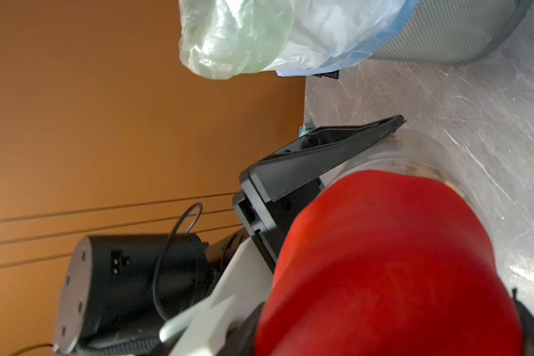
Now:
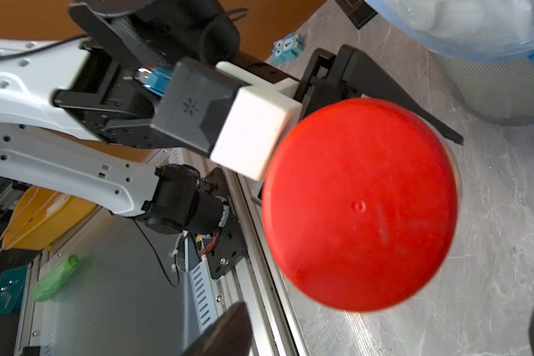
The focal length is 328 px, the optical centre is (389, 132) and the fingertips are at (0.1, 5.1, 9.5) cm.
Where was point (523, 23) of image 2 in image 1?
out of view
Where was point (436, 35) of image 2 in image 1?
[339, 53]
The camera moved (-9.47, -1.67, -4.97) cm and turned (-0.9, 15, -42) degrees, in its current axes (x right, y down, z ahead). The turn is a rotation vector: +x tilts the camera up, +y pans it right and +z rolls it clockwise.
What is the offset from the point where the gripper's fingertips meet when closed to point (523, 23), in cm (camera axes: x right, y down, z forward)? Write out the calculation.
Same point in image 1: out of view, so can't triangulate
Depth ~ 25.5 cm
Right of the camera ~ 10.4 cm
Down from the camera ~ -7.9 cm
Offset = (right, down, depth) - fingertips = (10.4, -7.9, 25.5) - (0.1, 5.1, 9.5) = (10.3, -13.0, 16.0) cm
If I closed now, would that point be between the fingertips? no
